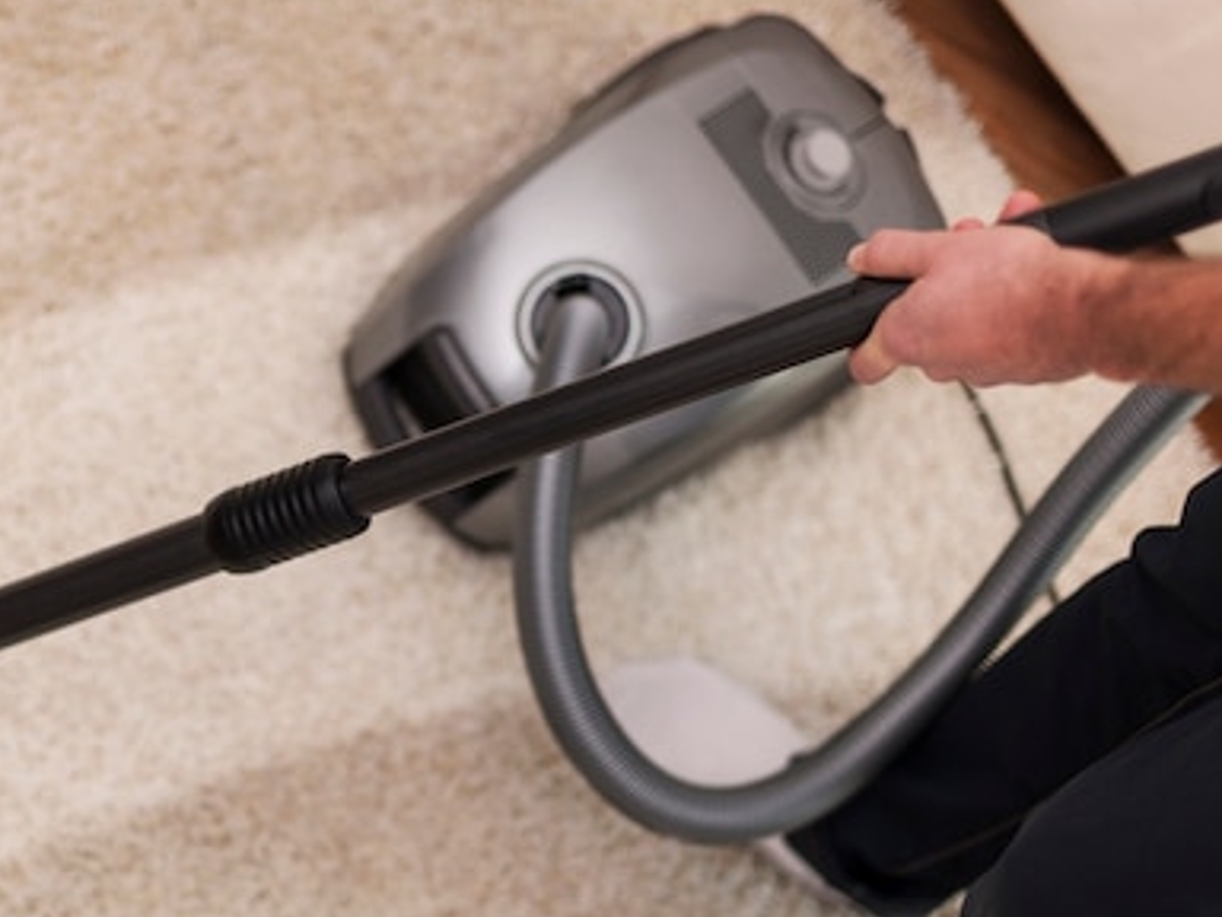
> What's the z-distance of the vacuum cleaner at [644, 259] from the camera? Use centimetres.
About 192.1 centimetres from the camera.
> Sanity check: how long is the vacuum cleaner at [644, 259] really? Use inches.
15.2 inches end to end.
